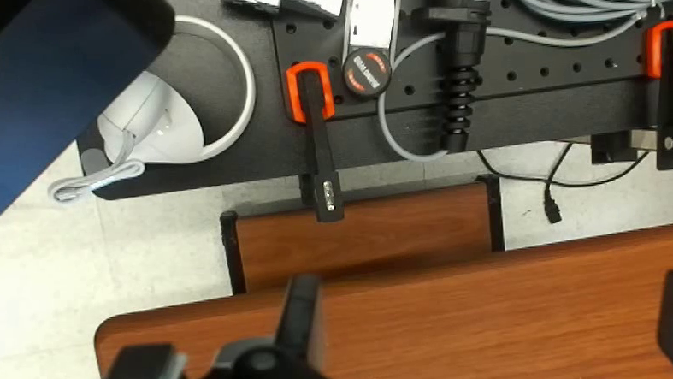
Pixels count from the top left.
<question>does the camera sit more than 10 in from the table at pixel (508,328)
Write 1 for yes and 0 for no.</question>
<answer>1</answer>
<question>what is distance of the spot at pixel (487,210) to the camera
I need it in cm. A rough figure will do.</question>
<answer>115 cm</answer>
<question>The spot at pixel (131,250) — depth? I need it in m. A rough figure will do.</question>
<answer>1.19 m</answer>
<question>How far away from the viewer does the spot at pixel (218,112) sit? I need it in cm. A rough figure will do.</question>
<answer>44 cm</answer>
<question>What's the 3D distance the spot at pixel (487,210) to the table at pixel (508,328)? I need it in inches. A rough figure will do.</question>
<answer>27 in</answer>
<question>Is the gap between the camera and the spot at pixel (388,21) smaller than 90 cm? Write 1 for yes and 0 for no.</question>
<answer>1</answer>
